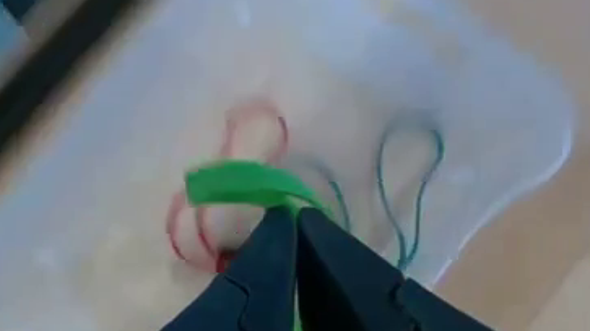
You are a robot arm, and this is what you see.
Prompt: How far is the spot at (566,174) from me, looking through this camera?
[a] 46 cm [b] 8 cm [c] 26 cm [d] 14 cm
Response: [c]

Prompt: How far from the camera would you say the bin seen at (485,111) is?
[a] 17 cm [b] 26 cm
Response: [b]

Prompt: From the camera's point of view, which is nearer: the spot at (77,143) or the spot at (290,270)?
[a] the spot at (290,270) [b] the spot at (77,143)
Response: [a]

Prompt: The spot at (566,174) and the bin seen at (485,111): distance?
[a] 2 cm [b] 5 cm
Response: [b]

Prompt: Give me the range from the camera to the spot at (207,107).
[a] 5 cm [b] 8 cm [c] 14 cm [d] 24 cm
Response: [d]

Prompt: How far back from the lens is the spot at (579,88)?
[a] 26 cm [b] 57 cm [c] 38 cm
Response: [a]

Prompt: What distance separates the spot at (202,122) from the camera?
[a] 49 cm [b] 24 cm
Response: [b]

